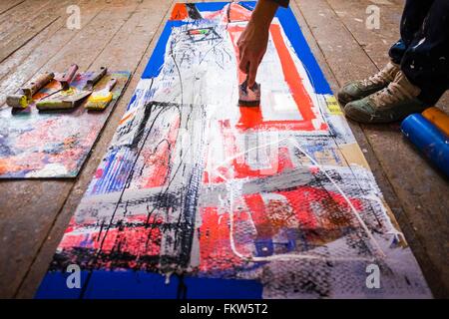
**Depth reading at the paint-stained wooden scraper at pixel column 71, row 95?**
About 116.7 cm

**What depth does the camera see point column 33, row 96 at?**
About 118.4 cm

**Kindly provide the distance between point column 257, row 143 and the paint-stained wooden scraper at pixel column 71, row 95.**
About 55.0 cm

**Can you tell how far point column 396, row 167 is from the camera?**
About 94.7 cm

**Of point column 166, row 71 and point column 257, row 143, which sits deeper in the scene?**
Point column 166, row 71

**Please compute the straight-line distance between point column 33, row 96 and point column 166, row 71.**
About 38.5 cm

